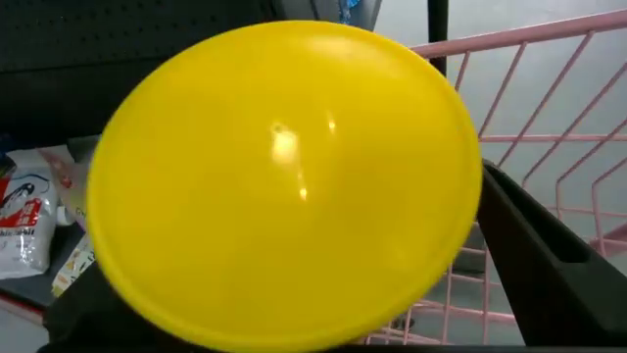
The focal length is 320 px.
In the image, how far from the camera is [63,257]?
1.566ft

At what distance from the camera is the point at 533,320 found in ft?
0.279

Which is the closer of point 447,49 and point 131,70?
point 447,49

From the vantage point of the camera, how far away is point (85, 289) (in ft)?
0.233

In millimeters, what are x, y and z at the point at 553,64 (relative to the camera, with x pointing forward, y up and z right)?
(1055, 373, 788)

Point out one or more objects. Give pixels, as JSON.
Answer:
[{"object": "yellow lid", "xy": [284, 186]}]

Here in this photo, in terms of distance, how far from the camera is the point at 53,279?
1.506ft

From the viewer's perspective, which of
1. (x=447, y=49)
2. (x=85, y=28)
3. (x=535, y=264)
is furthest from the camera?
(x=85, y=28)

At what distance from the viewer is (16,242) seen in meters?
0.483

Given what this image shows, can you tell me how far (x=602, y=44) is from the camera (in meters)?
1.062

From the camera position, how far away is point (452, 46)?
184 mm

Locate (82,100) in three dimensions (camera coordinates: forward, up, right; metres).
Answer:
(0.494, 0.119, -0.350)

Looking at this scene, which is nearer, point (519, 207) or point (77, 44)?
point (519, 207)

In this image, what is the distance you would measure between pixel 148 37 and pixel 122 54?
6.1cm

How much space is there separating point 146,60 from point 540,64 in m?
1.202

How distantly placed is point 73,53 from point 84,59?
0.043 ft

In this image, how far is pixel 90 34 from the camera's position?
37.1 centimetres

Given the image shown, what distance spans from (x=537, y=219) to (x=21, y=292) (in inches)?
24.72
